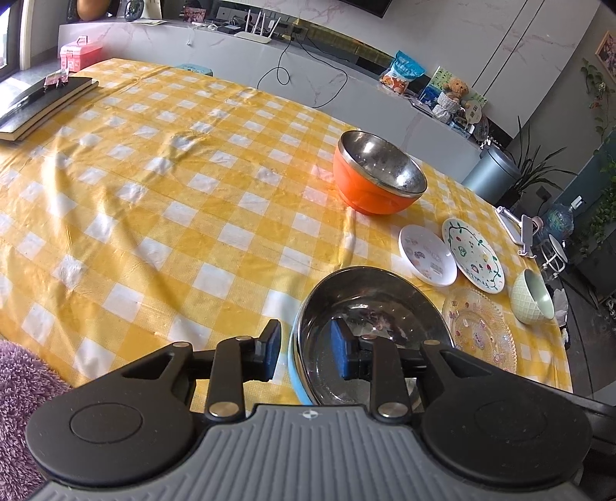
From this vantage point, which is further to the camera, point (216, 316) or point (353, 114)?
point (353, 114)

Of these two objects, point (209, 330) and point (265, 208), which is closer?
point (209, 330)

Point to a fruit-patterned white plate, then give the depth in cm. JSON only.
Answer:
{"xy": [473, 254], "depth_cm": 42.2}

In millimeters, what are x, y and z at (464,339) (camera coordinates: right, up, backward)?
(189, -99, -303)

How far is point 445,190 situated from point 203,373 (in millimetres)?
586

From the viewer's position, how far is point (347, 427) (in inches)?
2.12

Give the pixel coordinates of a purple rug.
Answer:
(19, 385)

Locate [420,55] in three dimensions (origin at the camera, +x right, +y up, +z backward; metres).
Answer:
(0.671, 1.208, -1.312)

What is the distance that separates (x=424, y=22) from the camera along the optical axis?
1146mm

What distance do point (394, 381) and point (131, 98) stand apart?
53.6cm

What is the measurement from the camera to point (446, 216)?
1.541ft

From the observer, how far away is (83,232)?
211 mm

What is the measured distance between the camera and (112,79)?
38.8 centimetres

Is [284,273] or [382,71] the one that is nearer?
[284,273]

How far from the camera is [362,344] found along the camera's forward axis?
105mm

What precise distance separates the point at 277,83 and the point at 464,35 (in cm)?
118.3

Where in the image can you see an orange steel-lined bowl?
[379, 173]

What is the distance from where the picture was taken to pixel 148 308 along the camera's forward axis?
20.1cm

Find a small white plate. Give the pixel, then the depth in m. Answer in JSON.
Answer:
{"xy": [427, 254], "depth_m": 0.372}

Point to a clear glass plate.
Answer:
(481, 327)

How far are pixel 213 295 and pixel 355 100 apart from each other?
4.950ft

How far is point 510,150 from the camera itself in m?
1.600

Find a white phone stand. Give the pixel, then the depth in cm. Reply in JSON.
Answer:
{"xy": [527, 232], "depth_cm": 53.3}
